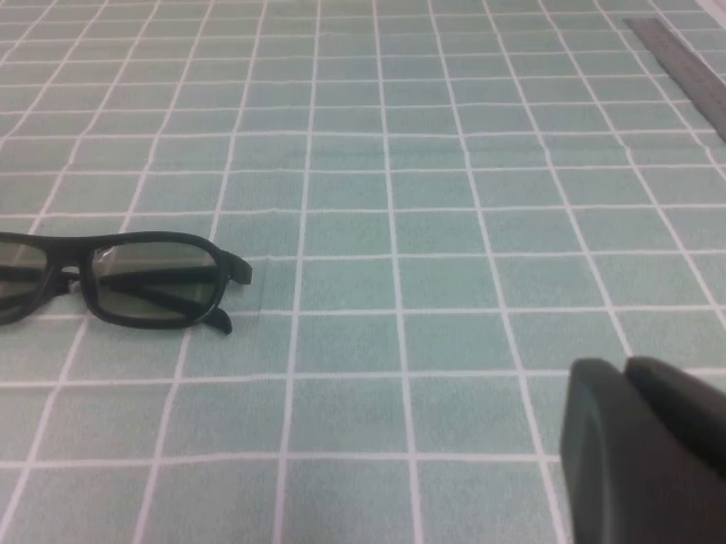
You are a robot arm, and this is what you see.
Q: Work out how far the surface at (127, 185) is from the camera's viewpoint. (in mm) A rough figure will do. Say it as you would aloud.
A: four hundred thirty-nine millimetres
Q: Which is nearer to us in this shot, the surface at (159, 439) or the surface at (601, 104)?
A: the surface at (159, 439)
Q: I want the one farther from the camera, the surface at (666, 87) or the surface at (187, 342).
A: the surface at (666, 87)
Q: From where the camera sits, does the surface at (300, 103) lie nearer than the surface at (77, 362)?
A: no
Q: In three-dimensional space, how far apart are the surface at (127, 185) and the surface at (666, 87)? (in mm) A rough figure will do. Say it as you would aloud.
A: four hundred sixteen millimetres
